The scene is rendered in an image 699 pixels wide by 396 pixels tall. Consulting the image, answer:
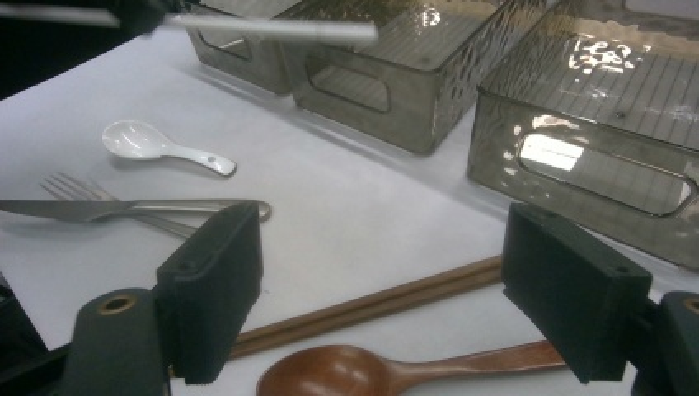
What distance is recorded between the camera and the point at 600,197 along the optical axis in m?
0.208

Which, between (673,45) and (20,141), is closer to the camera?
(673,45)

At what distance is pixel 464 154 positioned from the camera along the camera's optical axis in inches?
11.24

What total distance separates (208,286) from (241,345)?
0.528ft

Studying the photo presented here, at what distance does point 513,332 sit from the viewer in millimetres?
195

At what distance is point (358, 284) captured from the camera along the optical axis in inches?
8.85

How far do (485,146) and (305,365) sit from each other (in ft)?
0.567

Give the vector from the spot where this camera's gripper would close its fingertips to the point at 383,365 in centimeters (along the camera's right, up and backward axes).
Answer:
(0.8, -7.7, -6.7)

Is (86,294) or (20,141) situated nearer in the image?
(86,294)

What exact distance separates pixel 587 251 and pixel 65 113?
494mm

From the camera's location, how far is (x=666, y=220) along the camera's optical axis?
0.191 meters

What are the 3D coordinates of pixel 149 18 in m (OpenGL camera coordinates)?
(-0.109, 0.098, -0.195)

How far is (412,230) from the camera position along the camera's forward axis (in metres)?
0.246

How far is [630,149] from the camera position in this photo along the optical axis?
7.03 inches

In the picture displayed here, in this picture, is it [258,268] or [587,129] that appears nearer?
[258,268]

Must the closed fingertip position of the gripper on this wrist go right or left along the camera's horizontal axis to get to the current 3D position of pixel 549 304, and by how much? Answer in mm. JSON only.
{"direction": "right", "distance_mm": 37}

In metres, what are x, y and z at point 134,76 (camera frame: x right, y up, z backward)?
(-0.259, 0.146, -0.429)

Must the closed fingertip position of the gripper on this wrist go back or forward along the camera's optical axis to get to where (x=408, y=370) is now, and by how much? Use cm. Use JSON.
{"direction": "forward", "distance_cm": 6.6}

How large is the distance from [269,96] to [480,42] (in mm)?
208

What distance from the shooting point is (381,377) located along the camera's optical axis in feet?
0.573

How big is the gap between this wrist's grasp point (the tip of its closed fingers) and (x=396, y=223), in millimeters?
141

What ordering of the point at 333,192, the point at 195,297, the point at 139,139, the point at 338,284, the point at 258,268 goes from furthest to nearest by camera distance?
the point at 139,139, the point at 333,192, the point at 338,284, the point at 258,268, the point at 195,297

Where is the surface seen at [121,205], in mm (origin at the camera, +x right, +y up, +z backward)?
(-178, -6, -279)

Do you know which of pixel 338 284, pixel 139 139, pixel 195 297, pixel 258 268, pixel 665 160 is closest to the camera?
pixel 195 297

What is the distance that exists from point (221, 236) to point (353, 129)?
254mm

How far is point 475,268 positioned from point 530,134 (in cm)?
8.6

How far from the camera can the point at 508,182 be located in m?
0.244
